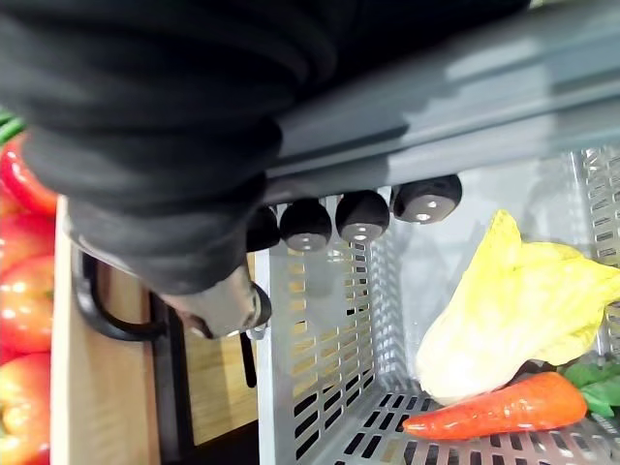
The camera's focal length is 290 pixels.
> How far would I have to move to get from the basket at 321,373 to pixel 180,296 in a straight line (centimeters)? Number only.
21.2
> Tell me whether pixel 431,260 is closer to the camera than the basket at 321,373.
nope
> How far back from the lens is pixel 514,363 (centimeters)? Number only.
22.9
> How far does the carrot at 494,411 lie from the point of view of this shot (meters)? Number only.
0.220
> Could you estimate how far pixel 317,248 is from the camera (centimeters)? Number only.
11.3
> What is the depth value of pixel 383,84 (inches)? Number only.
2.4
